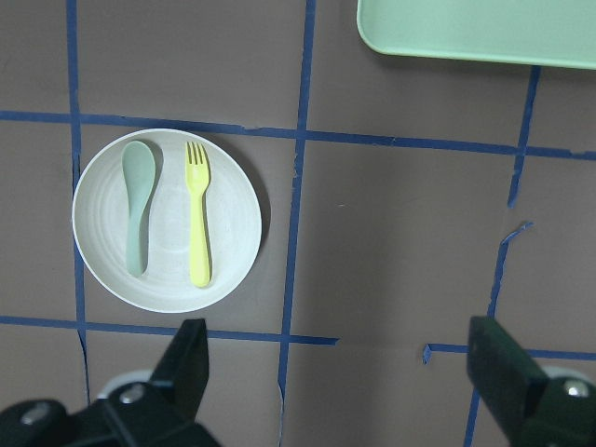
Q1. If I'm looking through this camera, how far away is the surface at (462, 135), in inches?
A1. It's about 18.3 inches away.

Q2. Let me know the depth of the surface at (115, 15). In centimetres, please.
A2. I'd say 43.7 centimetres.

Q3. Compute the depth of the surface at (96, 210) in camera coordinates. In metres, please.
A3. Looks like 0.472 metres.

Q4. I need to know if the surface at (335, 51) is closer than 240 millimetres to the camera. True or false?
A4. False.

